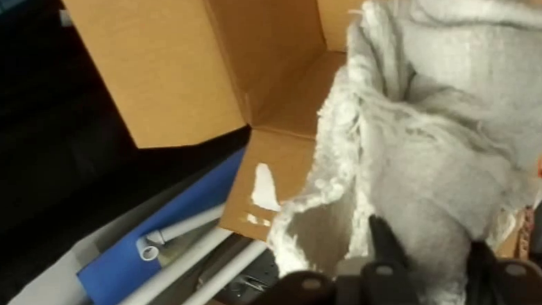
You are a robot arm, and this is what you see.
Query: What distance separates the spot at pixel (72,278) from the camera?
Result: 1.227 metres
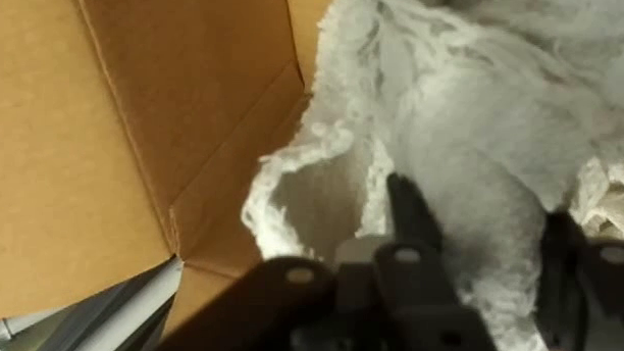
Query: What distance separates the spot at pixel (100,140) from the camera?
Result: 0.363 metres
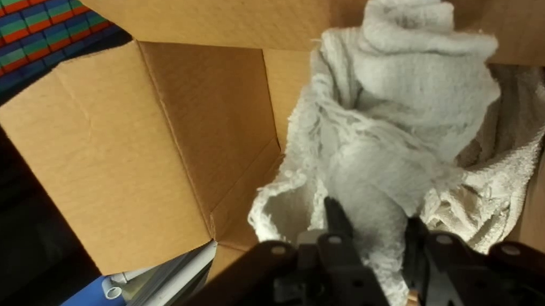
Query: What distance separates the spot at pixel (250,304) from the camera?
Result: 0.098 metres
